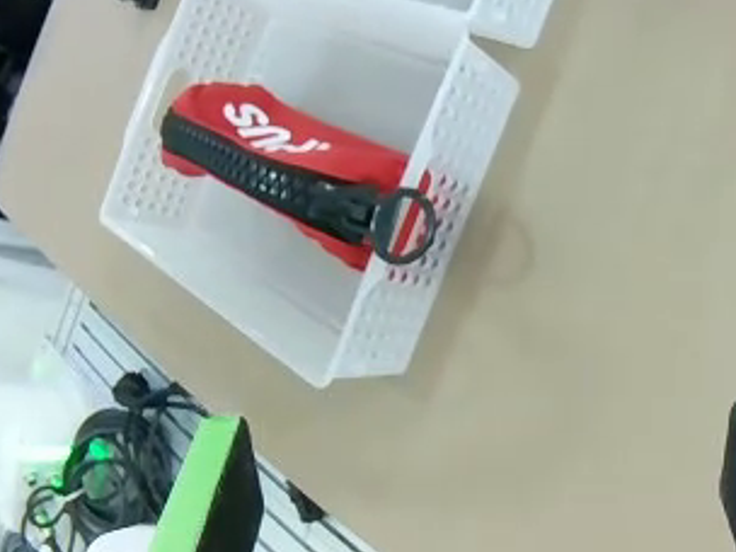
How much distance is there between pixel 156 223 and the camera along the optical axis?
2.271 ft

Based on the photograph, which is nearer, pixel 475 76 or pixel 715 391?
pixel 715 391

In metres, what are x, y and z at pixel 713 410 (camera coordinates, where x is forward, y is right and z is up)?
(0.404, 0.166, -0.069)

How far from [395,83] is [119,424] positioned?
0.55m

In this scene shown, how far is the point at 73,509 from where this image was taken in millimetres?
928

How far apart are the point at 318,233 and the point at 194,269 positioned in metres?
0.12

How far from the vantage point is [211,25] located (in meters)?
0.66

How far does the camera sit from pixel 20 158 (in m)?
0.96

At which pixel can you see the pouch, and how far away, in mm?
[296, 173], 481 mm

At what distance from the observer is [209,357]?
667 millimetres

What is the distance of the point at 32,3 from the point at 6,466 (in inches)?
104.78

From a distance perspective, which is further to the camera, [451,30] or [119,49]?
[119,49]

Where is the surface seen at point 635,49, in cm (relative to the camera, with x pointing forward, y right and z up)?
(46.0, 14.7, 12.4)

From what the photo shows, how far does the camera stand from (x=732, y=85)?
0.42 metres

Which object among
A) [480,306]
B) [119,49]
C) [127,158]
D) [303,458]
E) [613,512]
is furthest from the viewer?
[119,49]

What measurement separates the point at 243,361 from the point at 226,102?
0.19 metres

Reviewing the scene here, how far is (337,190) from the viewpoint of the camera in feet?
1.55

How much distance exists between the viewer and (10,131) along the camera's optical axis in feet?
3.25
